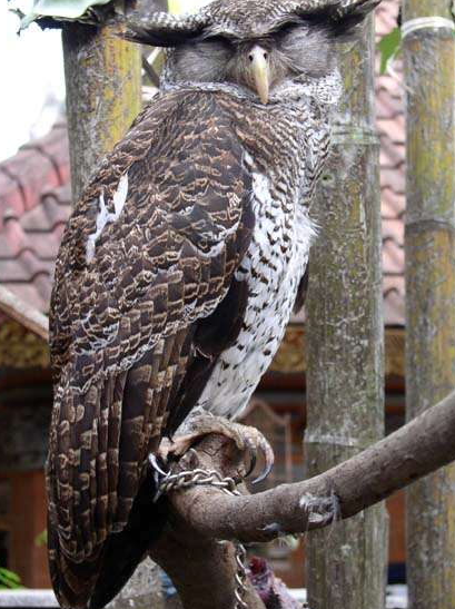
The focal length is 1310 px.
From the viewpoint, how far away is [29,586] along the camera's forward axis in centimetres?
608

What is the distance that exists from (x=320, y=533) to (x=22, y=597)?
4.57 ft

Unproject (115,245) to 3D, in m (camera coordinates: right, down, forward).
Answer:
(-0.21, -0.11, 2.41)

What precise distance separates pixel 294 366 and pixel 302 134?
2.72 m

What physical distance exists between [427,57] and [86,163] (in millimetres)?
1041

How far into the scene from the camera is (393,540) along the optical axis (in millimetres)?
6241

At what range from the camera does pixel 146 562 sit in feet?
8.61

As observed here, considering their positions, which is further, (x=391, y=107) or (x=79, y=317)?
(x=391, y=107)

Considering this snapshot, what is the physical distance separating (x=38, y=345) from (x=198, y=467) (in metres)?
2.87

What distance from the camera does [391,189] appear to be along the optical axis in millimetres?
5551

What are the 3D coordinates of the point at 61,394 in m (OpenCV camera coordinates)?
(-0.31, 0.17, 2.43)

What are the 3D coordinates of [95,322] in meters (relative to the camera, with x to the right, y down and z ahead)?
(-0.24, 0.03, 2.41)

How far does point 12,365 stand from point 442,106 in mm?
2455

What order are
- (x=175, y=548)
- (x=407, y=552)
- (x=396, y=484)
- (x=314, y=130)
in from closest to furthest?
1. (x=396, y=484)
2. (x=175, y=548)
3. (x=314, y=130)
4. (x=407, y=552)

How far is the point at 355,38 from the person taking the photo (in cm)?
277

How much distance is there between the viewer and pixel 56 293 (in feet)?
8.43

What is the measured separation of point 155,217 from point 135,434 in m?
0.40

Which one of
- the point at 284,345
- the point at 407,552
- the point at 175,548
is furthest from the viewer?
the point at 284,345

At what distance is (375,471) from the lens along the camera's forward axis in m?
1.43

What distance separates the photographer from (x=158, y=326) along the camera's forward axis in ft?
7.80

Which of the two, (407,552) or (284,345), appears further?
(284,345)

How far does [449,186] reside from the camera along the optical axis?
316 cm

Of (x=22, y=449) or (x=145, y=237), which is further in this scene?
(x=22, y=449)
